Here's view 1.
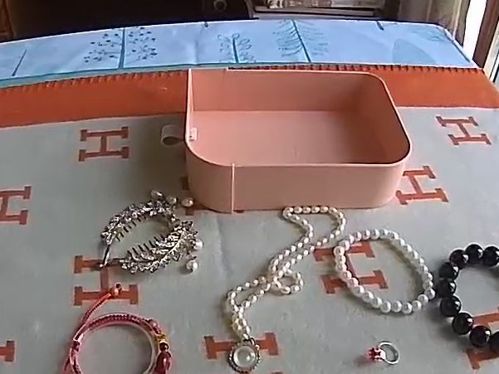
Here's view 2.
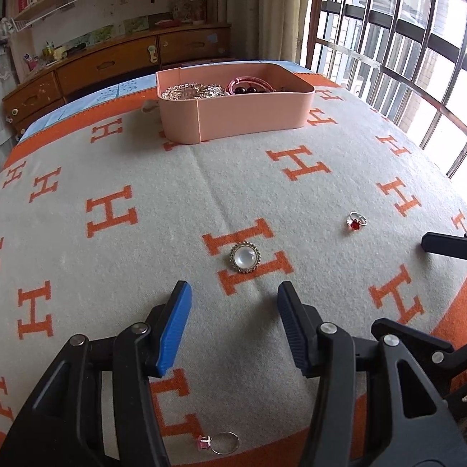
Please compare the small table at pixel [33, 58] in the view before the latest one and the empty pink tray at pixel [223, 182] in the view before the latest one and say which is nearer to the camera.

empty pink tray

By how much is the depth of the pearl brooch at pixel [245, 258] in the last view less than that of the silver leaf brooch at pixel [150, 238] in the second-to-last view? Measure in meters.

0.241

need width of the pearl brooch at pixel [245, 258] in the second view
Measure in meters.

0.020

